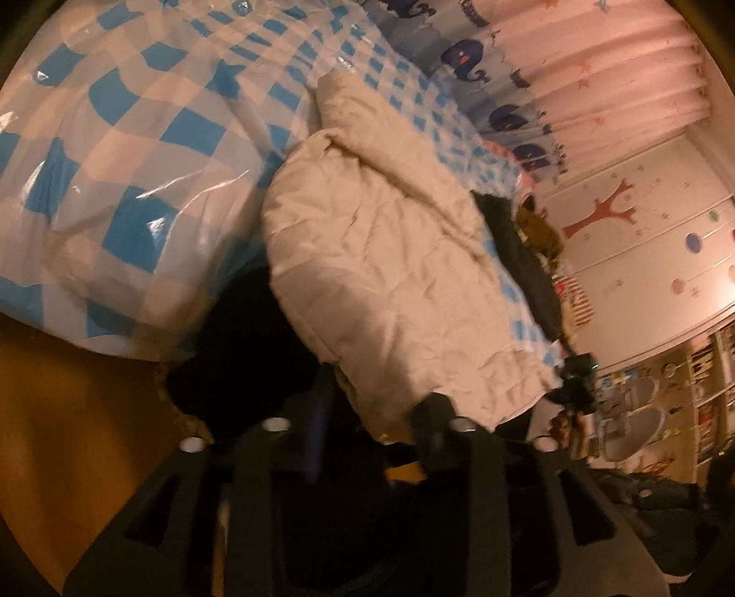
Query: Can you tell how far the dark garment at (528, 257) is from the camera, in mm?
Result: 878
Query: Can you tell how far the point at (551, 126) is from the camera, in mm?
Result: 1129
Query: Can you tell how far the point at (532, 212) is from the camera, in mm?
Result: 1448
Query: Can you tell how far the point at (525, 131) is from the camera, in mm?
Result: 1210
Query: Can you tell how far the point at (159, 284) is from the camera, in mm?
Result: 185
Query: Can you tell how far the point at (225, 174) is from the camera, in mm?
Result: 227
